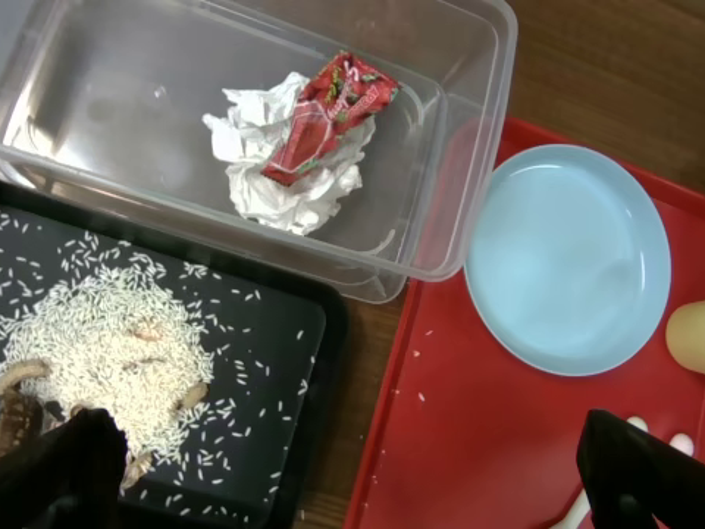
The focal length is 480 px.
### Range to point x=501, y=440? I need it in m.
Maybe 0.366 m.

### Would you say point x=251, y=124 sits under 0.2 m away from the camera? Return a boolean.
false

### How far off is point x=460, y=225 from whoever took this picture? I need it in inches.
It's about 11.0 in away.

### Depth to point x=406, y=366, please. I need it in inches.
14.1 in, roughly.

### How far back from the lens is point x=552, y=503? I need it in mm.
Roughly 367 mm from the viewpoint.

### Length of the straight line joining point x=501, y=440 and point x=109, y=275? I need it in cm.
Looks like 31.2 cm.

